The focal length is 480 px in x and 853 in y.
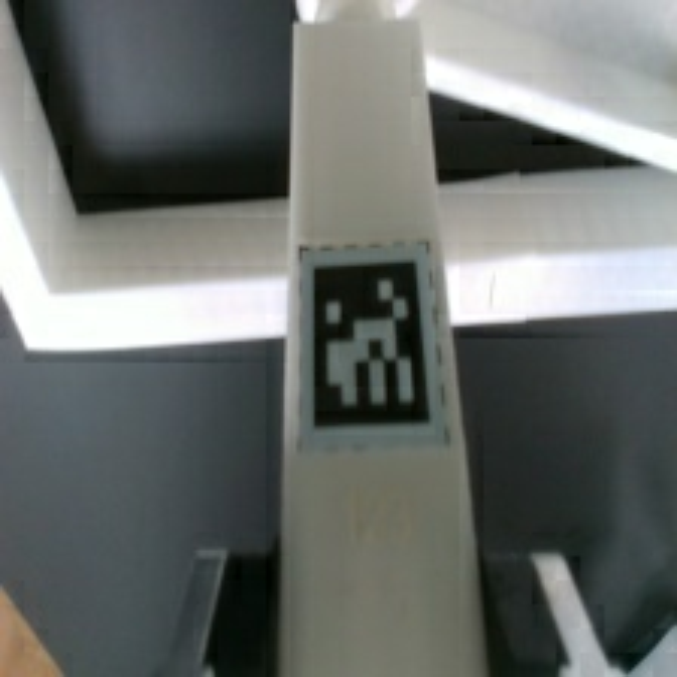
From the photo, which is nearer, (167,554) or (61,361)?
(61,361)

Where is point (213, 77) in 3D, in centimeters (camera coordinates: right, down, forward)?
(-5.3, -5.9, 19.6)

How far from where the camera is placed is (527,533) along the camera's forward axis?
333 millimetres

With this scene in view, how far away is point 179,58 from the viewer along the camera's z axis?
19.3 cm

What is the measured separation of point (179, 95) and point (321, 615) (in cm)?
16.5

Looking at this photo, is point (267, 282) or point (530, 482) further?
point (530, 482)

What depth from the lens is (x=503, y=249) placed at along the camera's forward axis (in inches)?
7.74

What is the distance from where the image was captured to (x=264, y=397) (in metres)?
0.280

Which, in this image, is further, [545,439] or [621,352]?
[545,439]

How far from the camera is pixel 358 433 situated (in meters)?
0.078

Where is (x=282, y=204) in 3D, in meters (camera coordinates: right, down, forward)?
(-0.028, -0.033, 0.218)

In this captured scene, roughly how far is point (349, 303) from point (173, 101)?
0.479 feet

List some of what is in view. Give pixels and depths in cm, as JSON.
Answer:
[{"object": "leg", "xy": [370, 333], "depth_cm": 8.3}]

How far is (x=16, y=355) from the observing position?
0.270 m

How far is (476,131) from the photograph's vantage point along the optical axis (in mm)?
203

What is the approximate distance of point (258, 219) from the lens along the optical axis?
21.5 centimetres

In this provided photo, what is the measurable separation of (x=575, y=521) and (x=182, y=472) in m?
0.264

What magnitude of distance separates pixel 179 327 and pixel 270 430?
0.093m
